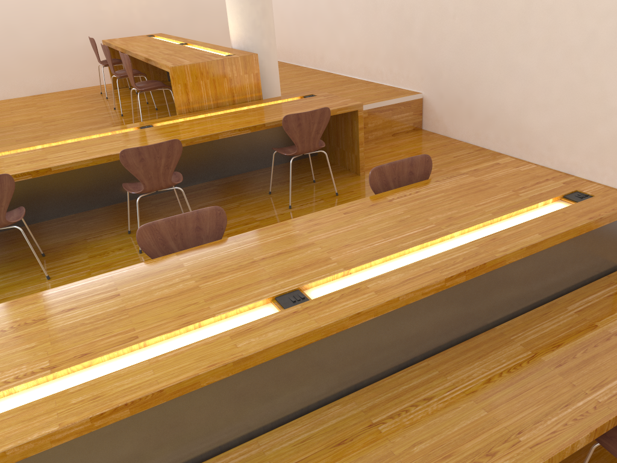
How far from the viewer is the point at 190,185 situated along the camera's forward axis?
457 centimetres

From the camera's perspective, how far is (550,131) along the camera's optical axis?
4.26 meters

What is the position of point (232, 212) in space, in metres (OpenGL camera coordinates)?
(-0.57, 0.14, -3.99)

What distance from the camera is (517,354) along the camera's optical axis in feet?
6.27

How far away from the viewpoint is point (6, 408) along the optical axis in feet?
4.71

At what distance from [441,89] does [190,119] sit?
249cm

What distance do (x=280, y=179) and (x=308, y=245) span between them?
2497 millimetres

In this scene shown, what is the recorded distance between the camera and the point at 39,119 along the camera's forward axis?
224 inches

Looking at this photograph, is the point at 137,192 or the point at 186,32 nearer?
the point at 137,192

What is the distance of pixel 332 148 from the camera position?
15.7 feet

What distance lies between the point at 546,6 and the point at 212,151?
284 centimetres

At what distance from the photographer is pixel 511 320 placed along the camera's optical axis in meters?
2.09

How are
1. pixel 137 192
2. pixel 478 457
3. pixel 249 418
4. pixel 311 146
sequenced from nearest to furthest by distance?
pixel 478 457 → pixel 249 418 → pixel 137 192 → pixel 311 146

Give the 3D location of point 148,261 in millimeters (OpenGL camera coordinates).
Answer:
(-624, -119, -2085)

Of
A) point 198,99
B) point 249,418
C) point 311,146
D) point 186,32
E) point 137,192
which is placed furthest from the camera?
point 186,32

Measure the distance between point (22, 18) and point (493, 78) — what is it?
5.71 meters

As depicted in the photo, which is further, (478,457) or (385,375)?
(385,375)

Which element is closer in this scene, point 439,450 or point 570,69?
point 439,450

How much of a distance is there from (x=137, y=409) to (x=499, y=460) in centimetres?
102

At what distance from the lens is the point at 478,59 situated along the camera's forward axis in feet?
15.5

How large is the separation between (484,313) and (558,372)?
1.07 feet

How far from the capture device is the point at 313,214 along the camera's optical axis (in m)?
2.38

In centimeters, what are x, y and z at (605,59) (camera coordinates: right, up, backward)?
(206, 119, -370)
